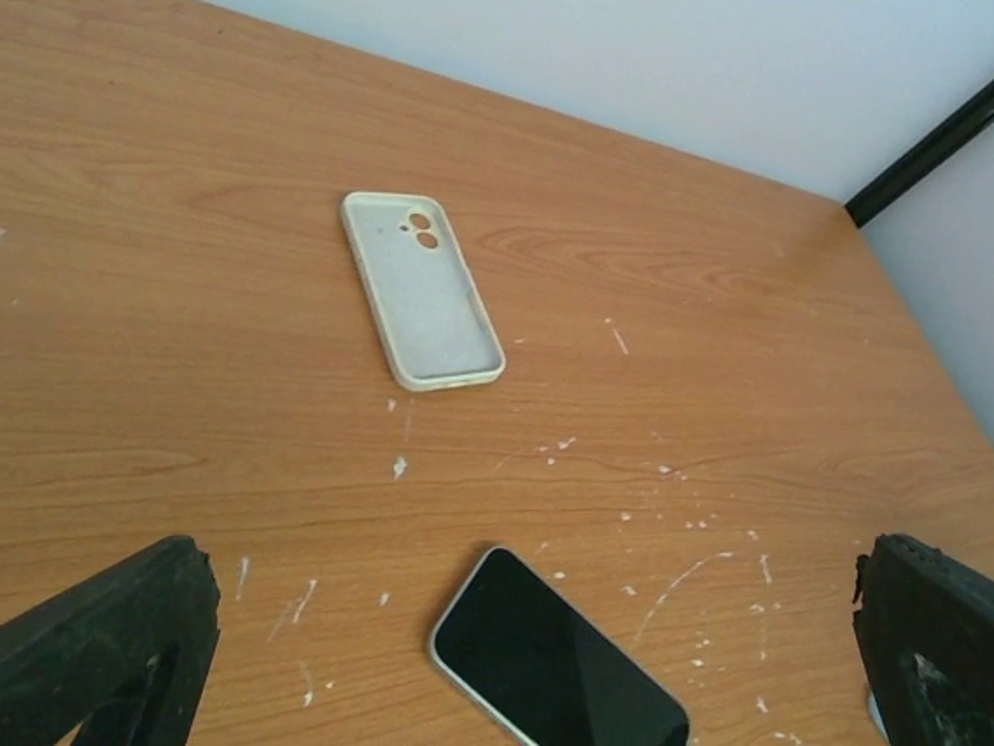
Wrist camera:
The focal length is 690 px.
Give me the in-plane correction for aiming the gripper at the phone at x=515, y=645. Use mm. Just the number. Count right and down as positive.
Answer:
[-9, 218]
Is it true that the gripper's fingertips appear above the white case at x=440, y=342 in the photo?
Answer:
no
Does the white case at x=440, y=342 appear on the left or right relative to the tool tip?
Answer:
left
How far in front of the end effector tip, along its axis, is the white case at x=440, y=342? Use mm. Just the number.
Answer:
318
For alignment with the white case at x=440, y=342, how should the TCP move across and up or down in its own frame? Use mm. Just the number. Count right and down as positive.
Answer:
[-60, 119]
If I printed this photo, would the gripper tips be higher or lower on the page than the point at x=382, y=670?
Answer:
higher
